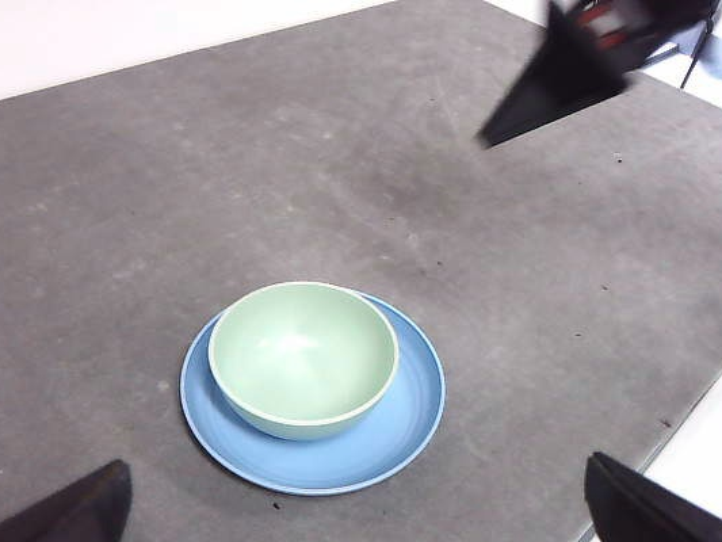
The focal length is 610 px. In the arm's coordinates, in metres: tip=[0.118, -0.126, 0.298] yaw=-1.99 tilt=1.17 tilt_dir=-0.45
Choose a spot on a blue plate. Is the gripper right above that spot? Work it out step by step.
Blue plate: at (355, 460)
Spot straight below the gripper: below the image
Error right in the image ≈ 0.012 m
Error up in the image ≈ 0.188 m
Image right, in the arm's axes = (cos(yaw), sin(yaw)) = (cos(-1.99), sin(-1.99)) = (-0.407, -0.913)
Image up, in the arm's axes = (-sin(yaw), cos(yaw)) = (0.913, -0.407)
Move = error right * image right + error up * image up = 0.012 * (-0.407, -0.913) + 0.188 * (0.913, -0.407) = (0.167, -0.087) m
New position = tip + move = (0.118, -0.126) + (0.167, -0.087) = (0.285, -0.213) m
Length of the move = sqrt(0.167^2 + (-0.087)^2) = 0.188 m
Lined up (within 0.02 m)? 0.188 >= 0.02, so no
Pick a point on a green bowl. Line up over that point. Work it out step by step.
Green bowl: at (304, 352)
Spot straight below the gripper: below the image
Error right in the image ≈ -0.031 m
Error up in the image ≈ 0.287 m
Image right, in the arm's axes = (cos(yaw), sin(yaw)) = (cos(-1.99), sin(-1.99)) = (-0.407, -0.913)
Image up, in the arm's axes = (-sin(yaw), cos(yaw)) = (0.913, -0.407)
Move = error right * image right + error up * image up = -0.031 * (-0.407, -0.913) + 0.287 * (0.913, -0.407) = (0.275, -0.089) m
New position = tip + move = (0.118, -0.126) + (0.275, -0.089) = (0.393, -0.215) m
Length of the move = sqrt(0.275^2 + (-0.089)^2) = 0.289 m
Already lined up (within 0.02 m)? 0.289 >= 0.02, so no
